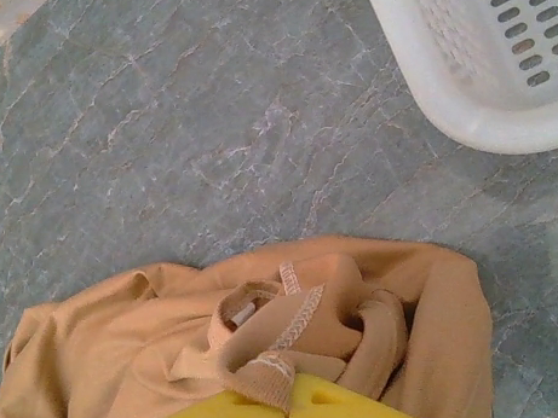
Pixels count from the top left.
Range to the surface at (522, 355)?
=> 23.5 centimetres, roughly.
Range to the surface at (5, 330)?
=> 41.6 centimetres, roughly.
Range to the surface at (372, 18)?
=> 28.2 centimetres, roughly.
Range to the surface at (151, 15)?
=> 36.1 centimetres, roughly.
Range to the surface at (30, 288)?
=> 40.4 centimetres, roughly.
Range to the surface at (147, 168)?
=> 35.4 centimetres, roughly.
